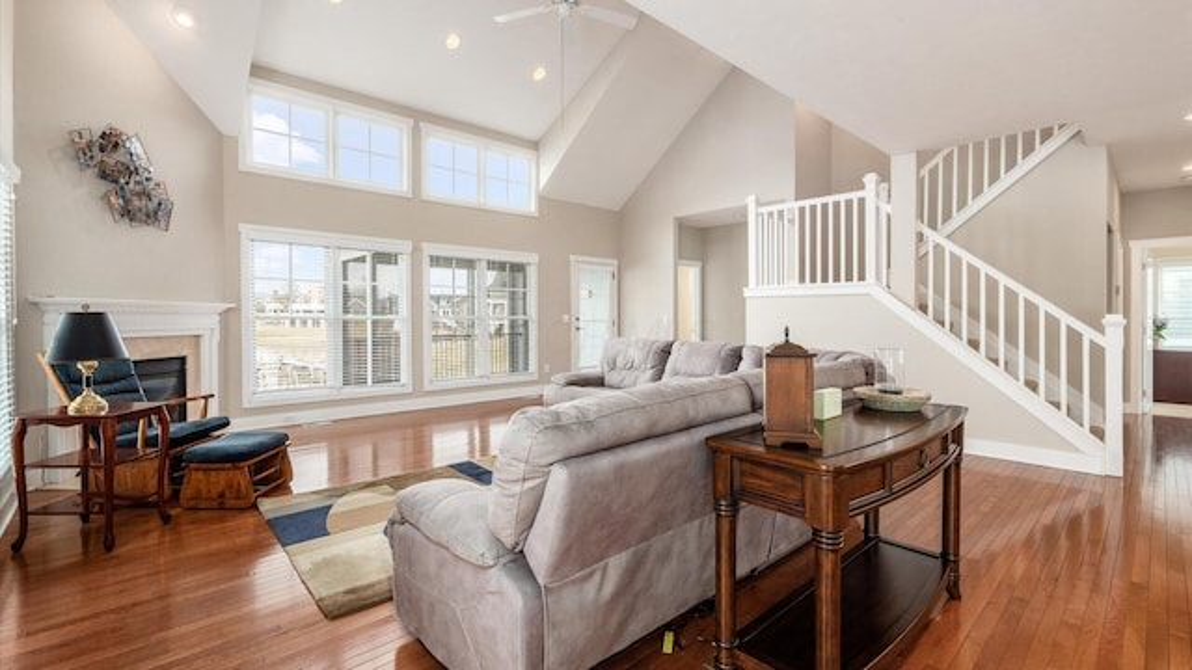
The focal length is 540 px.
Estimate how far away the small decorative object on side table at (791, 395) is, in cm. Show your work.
Edge pixels: (785, 326), (793, 446)
Physical span ≈ 35.5 cm
Span in pixels = √((793 - 785)² + (446 - 326)²) = 120 px
Distance from the camera = focal length × physical span / span in pixels = 540 × 35.5 / 120 = 159.8 cm
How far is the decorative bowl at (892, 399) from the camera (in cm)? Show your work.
Edge pixels: (854, 395), (931, 400)
Physical span ≈ 29.8 cm
Span in pixels = √((931 - 854)² + (400 - 395)²) = 77 px
Distance from the camera = focal length × physical span / span in pixels = 540 × 29.8 / 77 = 209.0 cm
